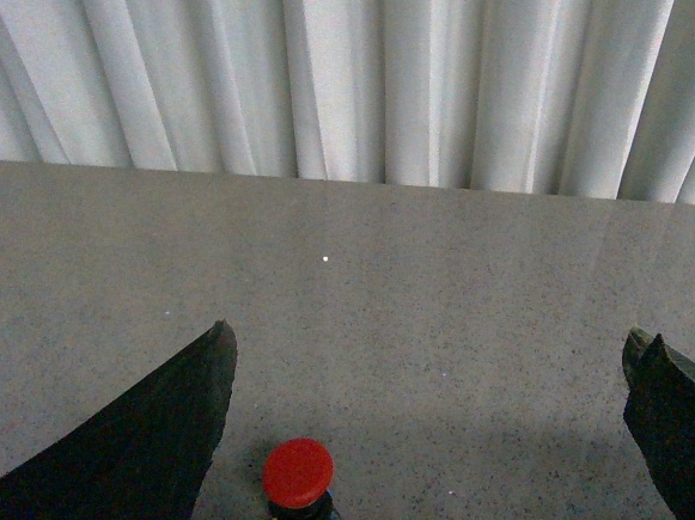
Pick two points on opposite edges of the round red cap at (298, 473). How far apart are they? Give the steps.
Actual span ≈ 3.6 cm
Opposite edges: (263, 473), (331, 473)
Span in pixels = 331 − 263 = 68 px
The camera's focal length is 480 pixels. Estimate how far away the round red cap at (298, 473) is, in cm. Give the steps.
Distance from the camera = focal length × actual span / span in pixels = 480 × 3.6 / 68 = 25.4 cm
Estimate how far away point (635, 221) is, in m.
0.636
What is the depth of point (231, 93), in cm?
65.5
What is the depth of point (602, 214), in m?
0.653
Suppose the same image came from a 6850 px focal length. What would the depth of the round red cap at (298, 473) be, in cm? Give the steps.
Distance from the camera = focal length × actual span / span in pixels = 6850 × 3.6 / 68 = 362.6 cm
